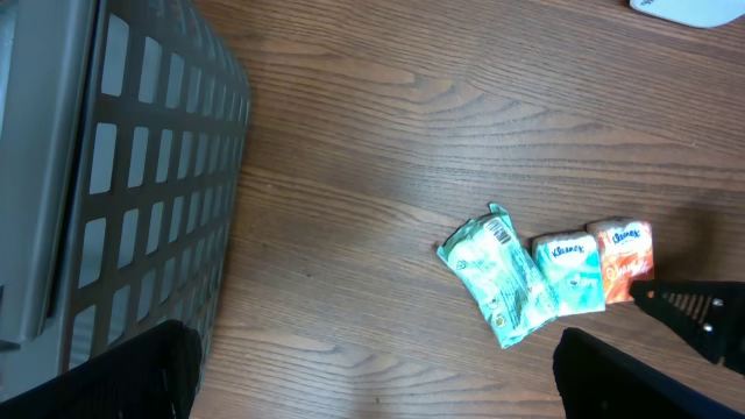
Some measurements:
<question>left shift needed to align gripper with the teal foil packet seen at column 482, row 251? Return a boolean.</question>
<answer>false</answer>
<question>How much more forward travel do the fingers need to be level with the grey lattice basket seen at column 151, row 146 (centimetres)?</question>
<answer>9.2 cm</answer>
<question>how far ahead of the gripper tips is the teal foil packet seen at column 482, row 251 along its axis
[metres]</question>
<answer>0.234 m</answer>
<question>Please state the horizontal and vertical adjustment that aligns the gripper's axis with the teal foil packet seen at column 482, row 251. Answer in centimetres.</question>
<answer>right by 10.2 cm and down by 12.0 cm</answer>
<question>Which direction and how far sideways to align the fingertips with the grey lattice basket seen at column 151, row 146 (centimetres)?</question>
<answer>left by 9.8 cm</answer>
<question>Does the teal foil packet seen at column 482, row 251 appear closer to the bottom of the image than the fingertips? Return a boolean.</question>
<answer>false</answer>
